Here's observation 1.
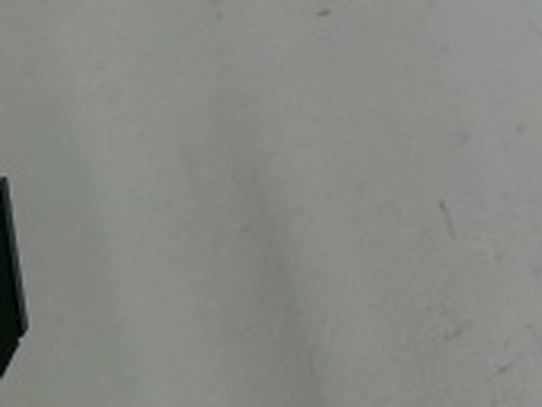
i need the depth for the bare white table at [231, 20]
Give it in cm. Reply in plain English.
Judging by eye, the bare white table at [231, 20] is 25.6 centimetres from the camera.
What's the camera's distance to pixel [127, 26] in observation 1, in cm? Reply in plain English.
The z-distance from the camera to pixel [127, 26] in observation 1 is 25.3 centimetres.
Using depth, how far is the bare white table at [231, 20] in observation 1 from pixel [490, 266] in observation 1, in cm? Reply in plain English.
Straight-line distance, the bare white table at [231, 20] in observation 1 to pixel [490, 266] in observation 1: 13.0 centimetres.
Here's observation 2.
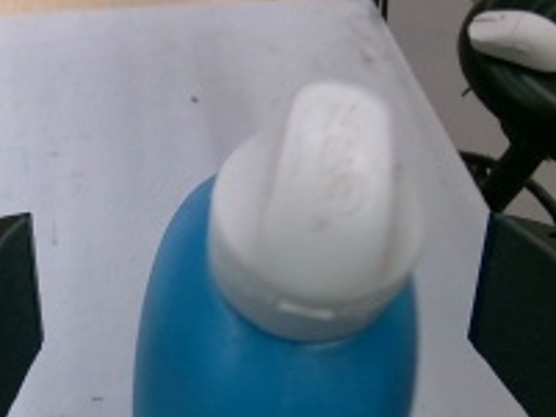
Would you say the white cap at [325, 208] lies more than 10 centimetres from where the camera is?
No.
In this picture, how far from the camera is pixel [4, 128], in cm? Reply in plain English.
Judging by eye, pixel [4, 128] is 32.7 centimetres from the camera.
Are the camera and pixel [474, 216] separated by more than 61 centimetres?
No.
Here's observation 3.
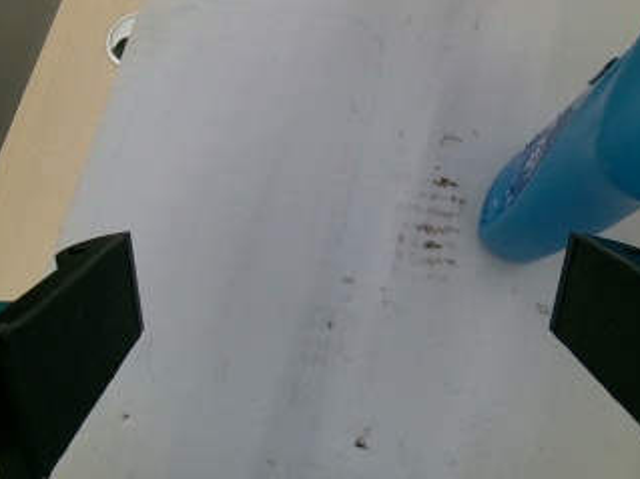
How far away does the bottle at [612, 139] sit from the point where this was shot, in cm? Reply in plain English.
The distance between the camera and the bottle at [612, 139] comes out to 14.9 centimetres.
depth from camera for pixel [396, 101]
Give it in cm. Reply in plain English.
Judging by eye, pixel [396, 101] is 31.8 centimetres from the camera.
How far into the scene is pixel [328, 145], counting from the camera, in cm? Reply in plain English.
Relative to the camera, pixel [328, 145] sits at a depth of 31.4 centimetres.
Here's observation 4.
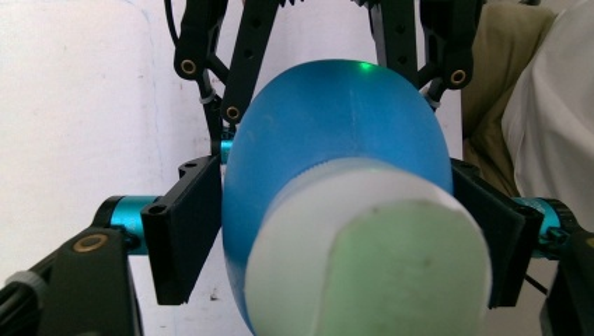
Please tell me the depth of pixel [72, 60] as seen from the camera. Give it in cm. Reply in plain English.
The camera sees pixel [72, 60] at a depth of 28.6 centimetres.
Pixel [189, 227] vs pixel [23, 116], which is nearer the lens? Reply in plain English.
Of pixel [189, 227] and pixel [23, 116], nearest the camera position is pixel [189, 227].
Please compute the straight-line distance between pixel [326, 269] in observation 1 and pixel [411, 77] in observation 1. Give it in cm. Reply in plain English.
Pixel [411, 77] in observation 1 lies at a distance from pixel [326, 269] in observation 1 of about 7.9 centimetres.
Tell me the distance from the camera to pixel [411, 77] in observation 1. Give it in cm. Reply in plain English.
From where the picture was taken, pixel [411, 77] in observation 1 is about 25.5 centimetres away.
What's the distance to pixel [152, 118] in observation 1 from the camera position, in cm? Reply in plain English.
The distance between the camera and pixel [152, 118] in observation 1 comes out to 24.7 centimetres.
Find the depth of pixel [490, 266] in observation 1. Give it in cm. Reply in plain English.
Pixel [490, 266] in observation 1 is at a depth of 24.2 centimetres.
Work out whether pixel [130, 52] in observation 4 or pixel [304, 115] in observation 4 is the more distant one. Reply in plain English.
As for pixel [130, 52] in observation 4 and pixel [304, 115] in observation 4, the farther away is pixel [130, 52] in observation 4.
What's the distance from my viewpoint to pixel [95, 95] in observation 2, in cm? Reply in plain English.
The depth of pixel [95, 95] in observation 2 is 35.4 centimetres.
